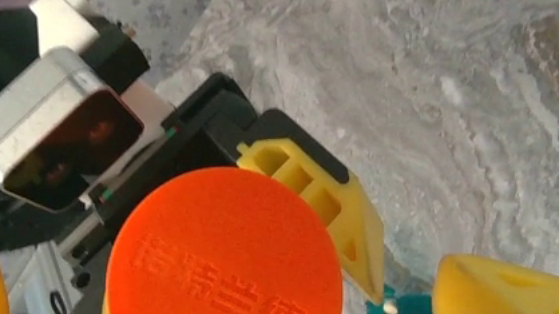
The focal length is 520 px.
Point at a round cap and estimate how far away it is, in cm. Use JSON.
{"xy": [226, 286], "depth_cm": 10.7}
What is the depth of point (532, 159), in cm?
38.6
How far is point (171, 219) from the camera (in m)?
0.112
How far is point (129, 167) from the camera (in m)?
0.207
